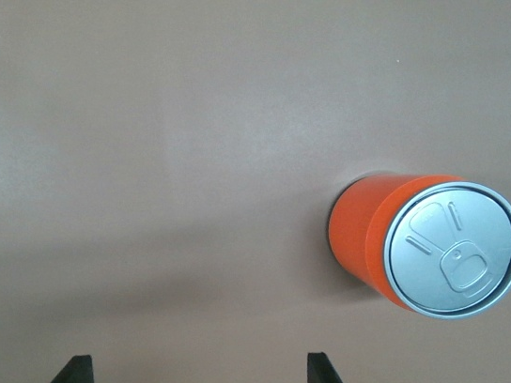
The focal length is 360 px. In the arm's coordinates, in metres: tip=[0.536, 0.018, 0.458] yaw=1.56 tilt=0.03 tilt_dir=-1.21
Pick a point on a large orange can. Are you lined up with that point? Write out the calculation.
Large orange can: at (430, 239)
Where the gripper would land: (222, 227)
Offset right in the image ~ 0.247 m
Offset up in the image ~ 0.009 m (measured parallel to the ground, though from here the point appears below the landing spot)
Image right, in the arm's axes = (cos(yaw), sin(yaw)) = (cos(1.56), sin(1.56)) = (0.011, 1.000)
Image up, in the arm's axes = (-sin(yaw), cos(yaw)) = (-1.000, 0.011)
Move = offset right * image right + offset up * image up = 0.247 * (0.011, 1.000) + 0.009 * (-1.000, 0.011) = (-0.006, 0.247) m
Goal = tip + move = (0.536, 0.018) + (-0.006, 0.247) = (0.530, 0.265) m
Distance to move = sqrt((-0.006)**2 + 0.247**2) = 0.247 m
Lined up (within 0.02 m)? 0.247 >= 0.02, so no
